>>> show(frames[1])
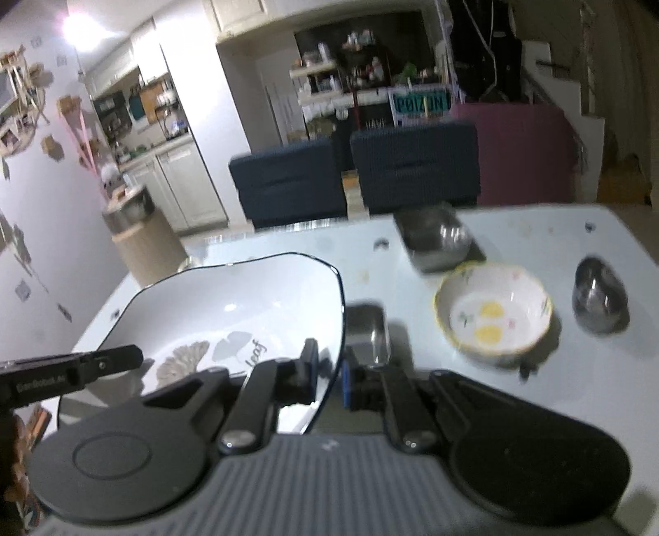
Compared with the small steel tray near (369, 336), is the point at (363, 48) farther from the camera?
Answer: Yep
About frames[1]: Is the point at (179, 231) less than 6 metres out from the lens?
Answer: Yep
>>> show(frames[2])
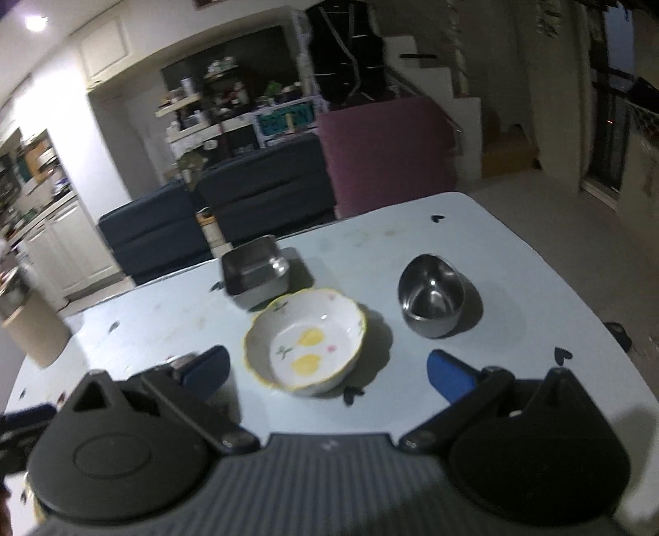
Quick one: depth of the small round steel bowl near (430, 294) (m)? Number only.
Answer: 0.42
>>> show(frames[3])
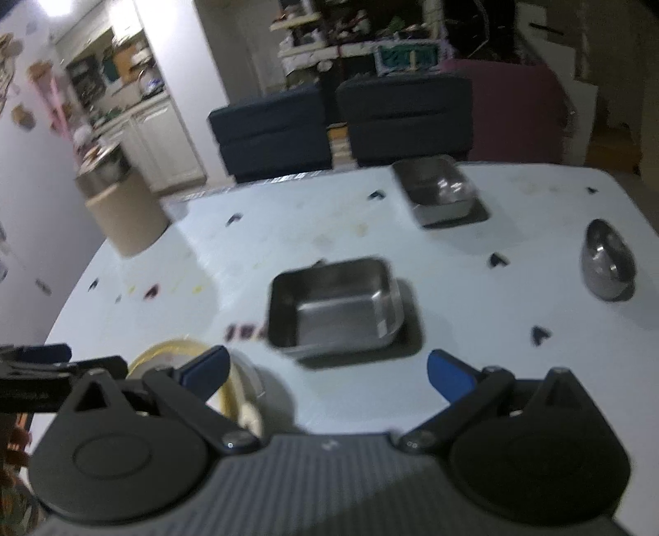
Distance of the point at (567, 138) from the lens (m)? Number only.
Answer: 1.58
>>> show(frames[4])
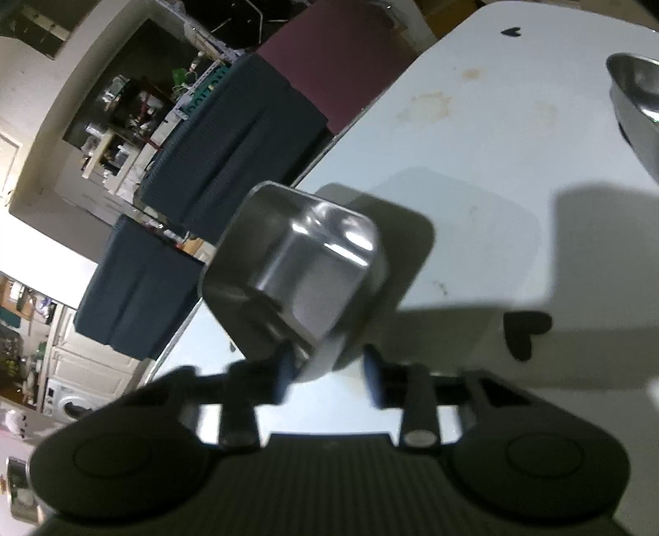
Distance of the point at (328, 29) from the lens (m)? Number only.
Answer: 1.18
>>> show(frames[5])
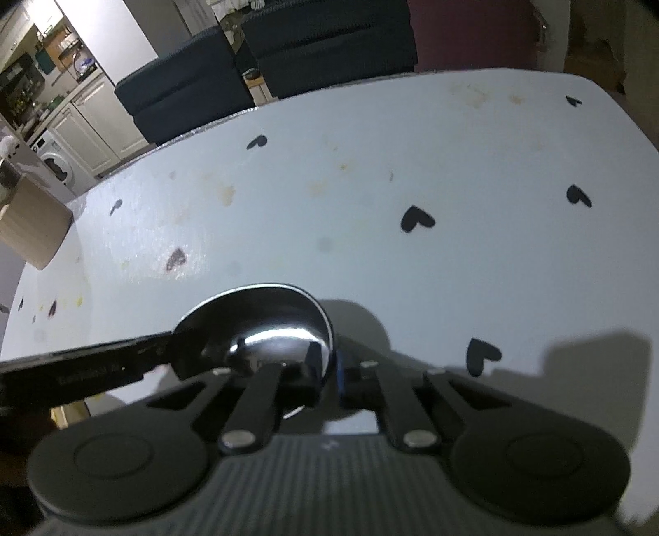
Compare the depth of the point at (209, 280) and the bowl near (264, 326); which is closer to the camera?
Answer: bowl near (264, 326)
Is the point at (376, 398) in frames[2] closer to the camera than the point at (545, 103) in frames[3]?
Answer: Yep
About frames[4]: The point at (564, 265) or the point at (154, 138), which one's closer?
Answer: point at (564, 265)
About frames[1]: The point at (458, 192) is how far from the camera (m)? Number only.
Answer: 0.88
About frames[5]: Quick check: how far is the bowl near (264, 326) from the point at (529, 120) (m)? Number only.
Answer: 0.34
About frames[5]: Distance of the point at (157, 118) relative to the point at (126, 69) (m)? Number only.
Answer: 1.42
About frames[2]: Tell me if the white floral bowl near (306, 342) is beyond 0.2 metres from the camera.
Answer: Yep
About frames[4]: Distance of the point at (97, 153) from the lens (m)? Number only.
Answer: 1.25
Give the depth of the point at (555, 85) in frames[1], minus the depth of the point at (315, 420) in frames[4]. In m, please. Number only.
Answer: 1.07
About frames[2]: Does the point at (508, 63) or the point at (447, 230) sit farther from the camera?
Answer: point at (508, 63)
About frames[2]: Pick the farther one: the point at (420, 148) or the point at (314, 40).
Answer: point at (420, 148)
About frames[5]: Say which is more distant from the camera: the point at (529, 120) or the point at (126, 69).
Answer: point at (126, 69)
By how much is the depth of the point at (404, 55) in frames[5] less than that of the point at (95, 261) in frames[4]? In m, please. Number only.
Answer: 0.93
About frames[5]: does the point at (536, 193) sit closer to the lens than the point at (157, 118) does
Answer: Yep
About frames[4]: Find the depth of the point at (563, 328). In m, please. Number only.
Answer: 0.12
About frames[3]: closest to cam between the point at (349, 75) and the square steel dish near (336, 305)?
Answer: square steel dish near (336, 305)
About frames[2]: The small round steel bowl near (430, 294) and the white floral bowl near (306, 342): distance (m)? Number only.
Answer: 0.18
